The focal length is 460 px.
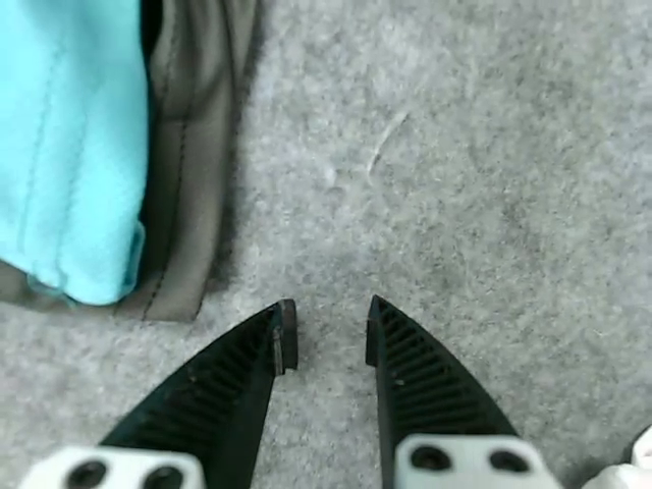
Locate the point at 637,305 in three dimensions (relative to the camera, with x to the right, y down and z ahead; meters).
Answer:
(0.104, 0.022, 0.150)

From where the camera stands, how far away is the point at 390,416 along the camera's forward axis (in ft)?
0.279

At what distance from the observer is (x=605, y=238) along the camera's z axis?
5.74 inches

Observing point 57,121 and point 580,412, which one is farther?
point 580,412

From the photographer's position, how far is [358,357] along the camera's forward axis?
139 millimetres

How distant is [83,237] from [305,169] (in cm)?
6.1

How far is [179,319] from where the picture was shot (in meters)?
0.112

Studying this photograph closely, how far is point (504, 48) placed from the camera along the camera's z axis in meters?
0.134

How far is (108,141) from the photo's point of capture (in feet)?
0.282

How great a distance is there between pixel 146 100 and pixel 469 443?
0.088m

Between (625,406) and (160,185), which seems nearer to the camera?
(160,185)

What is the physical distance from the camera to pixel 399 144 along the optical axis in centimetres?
13.3

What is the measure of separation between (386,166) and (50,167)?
8.5 cm

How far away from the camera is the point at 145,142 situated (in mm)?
92

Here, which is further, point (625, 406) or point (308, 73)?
point (625, 406)

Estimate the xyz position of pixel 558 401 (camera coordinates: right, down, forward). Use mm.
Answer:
(79, 53, 151)

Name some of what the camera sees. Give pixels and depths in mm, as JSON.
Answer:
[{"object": "teal shirt", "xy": [71, 144], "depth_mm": 84}]

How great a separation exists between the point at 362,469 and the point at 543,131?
0.116 metres
